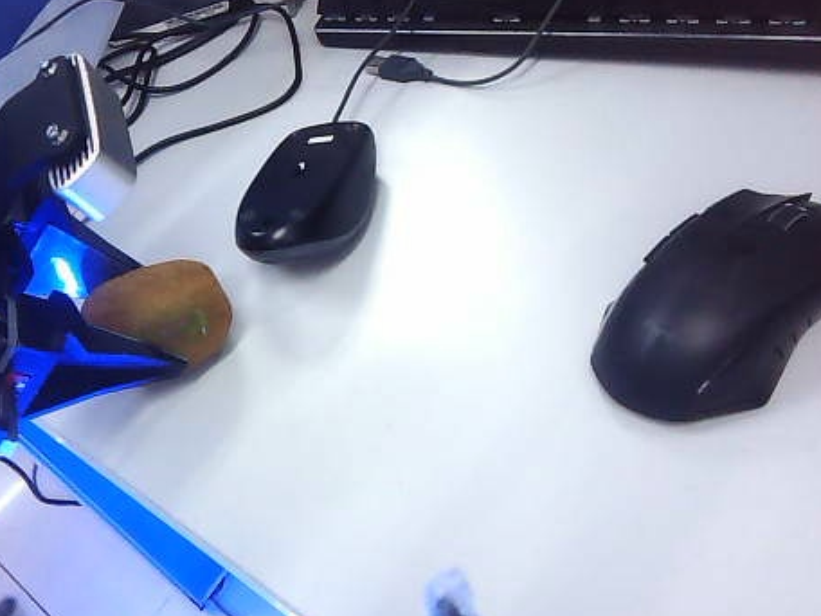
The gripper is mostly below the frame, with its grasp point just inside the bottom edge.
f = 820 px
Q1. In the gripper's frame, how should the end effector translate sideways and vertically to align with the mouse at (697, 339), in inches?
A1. It's 5.9 in to the right and 3.6 in down.

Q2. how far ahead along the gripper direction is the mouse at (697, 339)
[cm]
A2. 19.0 cm.

